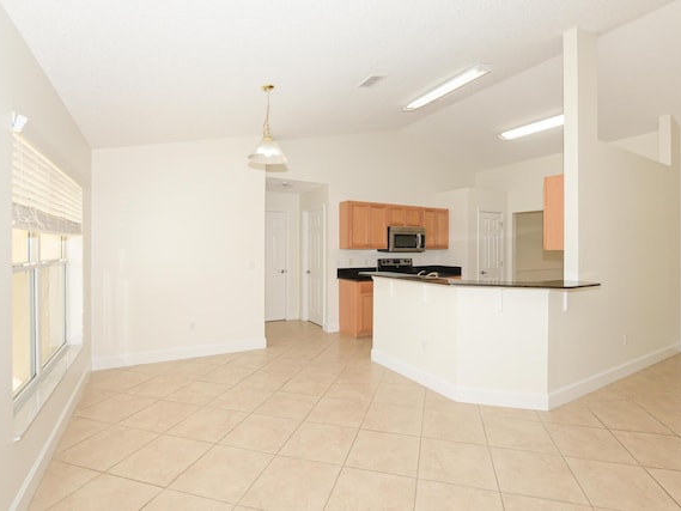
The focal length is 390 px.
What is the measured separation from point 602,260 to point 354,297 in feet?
10.5

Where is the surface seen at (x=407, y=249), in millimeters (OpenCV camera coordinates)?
(1126, -100, 6428)

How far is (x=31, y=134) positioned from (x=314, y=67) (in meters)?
1.97

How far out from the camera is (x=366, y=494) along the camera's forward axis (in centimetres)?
206

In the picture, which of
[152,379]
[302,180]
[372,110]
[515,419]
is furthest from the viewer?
[302,180]

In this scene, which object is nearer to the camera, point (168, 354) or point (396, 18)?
point (396, 18)

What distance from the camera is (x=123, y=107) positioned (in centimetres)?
315

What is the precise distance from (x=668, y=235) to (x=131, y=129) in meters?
6.18

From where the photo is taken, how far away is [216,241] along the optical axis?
191 inches

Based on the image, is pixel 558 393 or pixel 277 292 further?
pixel 277 292

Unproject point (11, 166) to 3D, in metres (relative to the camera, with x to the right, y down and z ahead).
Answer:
(-1.58, -0.43, 1.89)

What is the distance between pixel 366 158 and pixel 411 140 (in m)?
1.03

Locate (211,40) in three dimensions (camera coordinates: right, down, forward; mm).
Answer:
(-805, -1345, 2424)

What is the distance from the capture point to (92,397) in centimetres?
349

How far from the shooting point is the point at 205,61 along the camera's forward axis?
2685 millimetres

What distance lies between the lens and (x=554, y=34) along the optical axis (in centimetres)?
328

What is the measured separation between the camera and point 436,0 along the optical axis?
2453mm

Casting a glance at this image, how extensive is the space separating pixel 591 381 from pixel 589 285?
3.12 feet

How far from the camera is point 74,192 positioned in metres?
3.49

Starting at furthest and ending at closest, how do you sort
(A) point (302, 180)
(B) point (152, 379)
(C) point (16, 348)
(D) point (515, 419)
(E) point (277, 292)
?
1. (E) point (277, 292)
2. (A) point (302, 180)
3. (B) point (152, 379)
4. (D) point (515, 419)
5. (C) point (16, 348)

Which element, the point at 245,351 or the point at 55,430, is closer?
the point at 55,430

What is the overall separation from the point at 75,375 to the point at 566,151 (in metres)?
4.74

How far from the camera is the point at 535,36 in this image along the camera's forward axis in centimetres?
325
